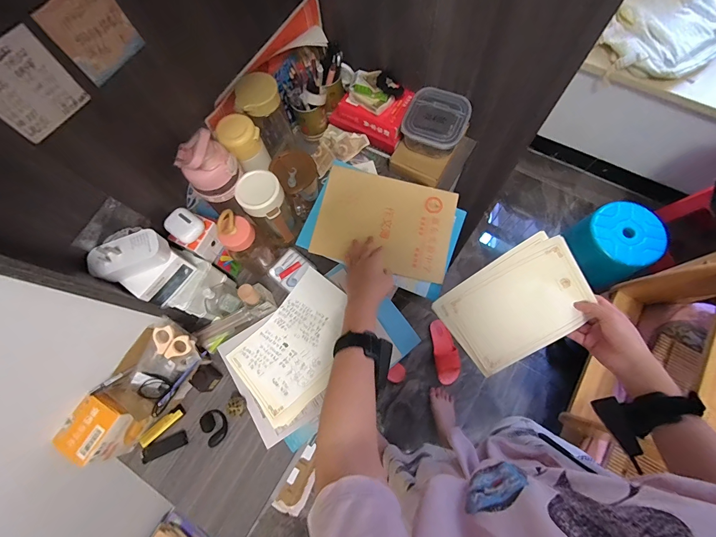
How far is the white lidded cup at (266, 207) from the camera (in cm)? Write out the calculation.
Opposite edges: (243, 174), (295, 240)
Physical size ≈ 14.3 cm
Size in the image = √((295 - 243)² + (240 - 174)²) = 84 px
Focal length ≈ 330 px
Depth = focal length · physical size / size in the image = 330 · 14.3 / 84 = 56.2 cm
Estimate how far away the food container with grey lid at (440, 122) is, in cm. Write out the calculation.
Opposite edges: (446, 90), (424, 154)
Physical size ≈ 13.0 cm
Size in the image = √((446 - 424)² + (154 - 90)²) = 68 px
Depth = focal length · physical size / size in the image = 330 · 13.0 / 68 = 63.1 cm
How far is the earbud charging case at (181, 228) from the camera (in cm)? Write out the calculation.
Opposite edges: (170, 213), (198, 238)
Physical size ≈ 5.8 cm
Size in the image = √((198 - 170)² + (238 - 213)²) = 38 px
Depth = focal length · physical size / size in the image = 330 · 5.8 / 38 = 50.4 cm
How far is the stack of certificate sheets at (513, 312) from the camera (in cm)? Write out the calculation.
Opposite edges: (459, 345), (579, 266)
Physical size ≈ 23.2 cm
Size in the image = √((579 - 459)² + (345 - 266)²) = 144 px
Depth = focal length · physical size / size in the image = 330 · 23.2 / 144 = 53.2 cm
